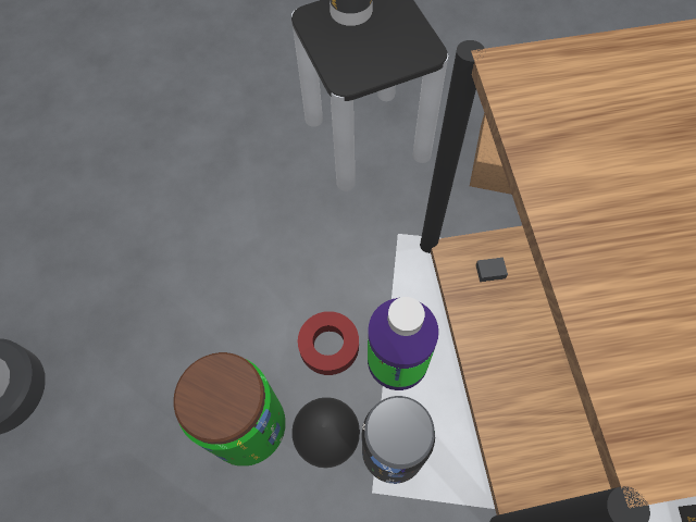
[INFO] more remote of the point at x=7, y=348 and the bottle at x=400, y=343: The point at x=7, y=348
[INFO] less depth (the point at x=372, y=375 vs the point at x=401, y=439): The point at x=401, y=439
[INFO] the jar at x=397, y=438 camera depth: 46.6 centimeters
[INFO] lens-to-point at x=502, y=189 distance: 69.0 centimeters
[INFO] viewer distance to the point at x=39, y=517: 55.3 centimeters
[INFO] real distance the jar at x=397, y=438 to the bottle at x=400, y=343: 7.9 centimeters
